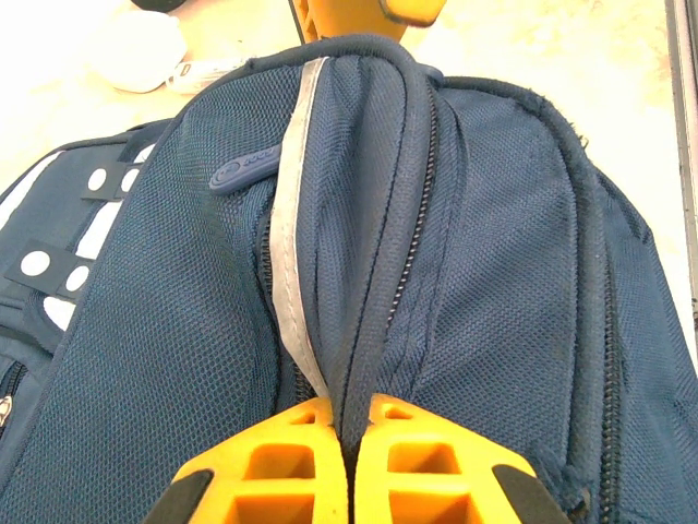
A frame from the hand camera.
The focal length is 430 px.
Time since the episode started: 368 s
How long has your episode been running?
368 seconds

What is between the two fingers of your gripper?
A fold of the dark blue fabric bag is between them.

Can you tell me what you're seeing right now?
I see a navy fabric backpack with zips and a pale strip, with part of it pinched between my yellow gripper fingers.

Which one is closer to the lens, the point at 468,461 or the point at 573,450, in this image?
The point at 468,461 is nearer the lens.

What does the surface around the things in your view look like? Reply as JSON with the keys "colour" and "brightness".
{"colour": "pale cream", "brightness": "bright"}

